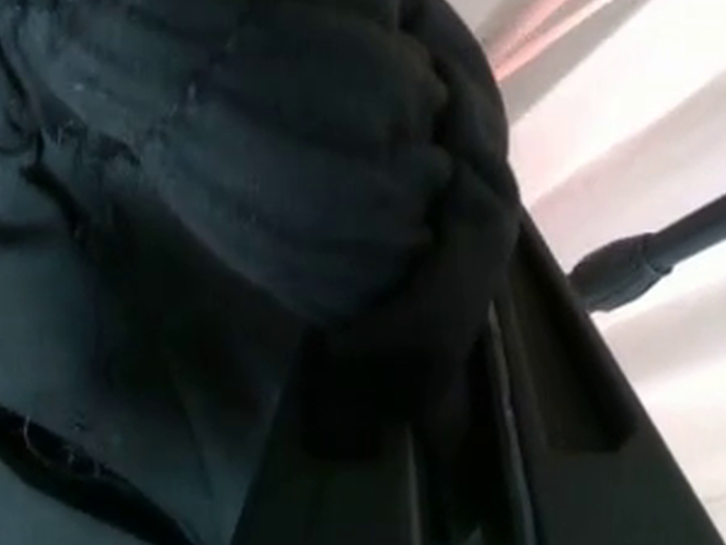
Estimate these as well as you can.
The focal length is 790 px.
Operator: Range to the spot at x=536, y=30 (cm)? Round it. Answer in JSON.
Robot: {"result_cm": 84}
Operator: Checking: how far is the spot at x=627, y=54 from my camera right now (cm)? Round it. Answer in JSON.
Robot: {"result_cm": 80}
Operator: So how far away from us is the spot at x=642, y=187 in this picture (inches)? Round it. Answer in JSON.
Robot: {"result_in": 36}
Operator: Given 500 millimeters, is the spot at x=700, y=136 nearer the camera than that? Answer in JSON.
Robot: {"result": false}
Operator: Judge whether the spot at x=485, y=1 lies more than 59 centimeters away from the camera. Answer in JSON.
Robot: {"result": true}
